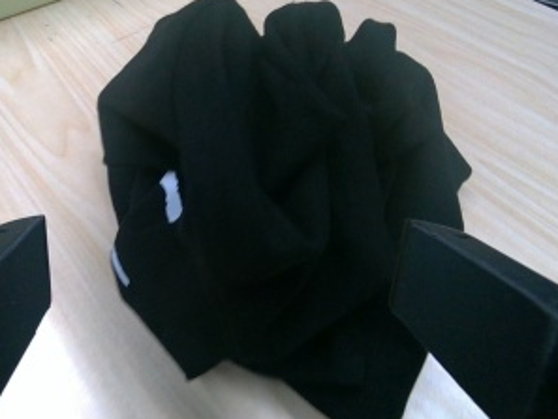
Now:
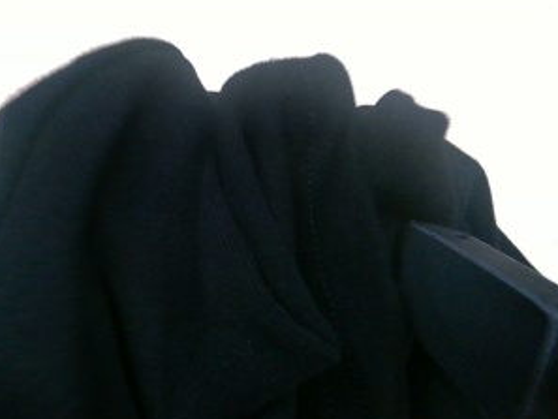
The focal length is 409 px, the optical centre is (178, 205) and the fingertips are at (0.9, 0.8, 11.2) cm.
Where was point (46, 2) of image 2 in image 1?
[98, 21]
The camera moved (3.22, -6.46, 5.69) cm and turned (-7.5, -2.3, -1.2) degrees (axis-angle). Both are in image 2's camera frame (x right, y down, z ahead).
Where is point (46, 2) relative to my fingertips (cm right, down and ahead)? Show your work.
In image 1: (98, 21)
Lens distortion: small
Without the rotation = (98, 21) rotated by (7.5, 2.3, 1.2) degrees = (115, -48)
Disparity in x = 115 - 46 = 69 px
Pixels from centre = 115 - 178 = -63 px
Depth = (focal length * move right - pixels from centre * move ahead) / disparity = (409 * 3.22 - (-63) * 5.69) / 69 = (1316.98 - (-358.47)) / 69 = 1675.45 / 69 = 24.3 cm
Right of the camera ≈ -7.9 cm
Down from the camera ≈ -12.2 cm
From the fingertips = (right, down, depth) - fingertips = (-7.9, -12.2, 24.3) - (0.9, 0.8, 11.2) = (-8.8, -13.0, 13.1) cm
If I closed now, would that point be between the fingertips? no
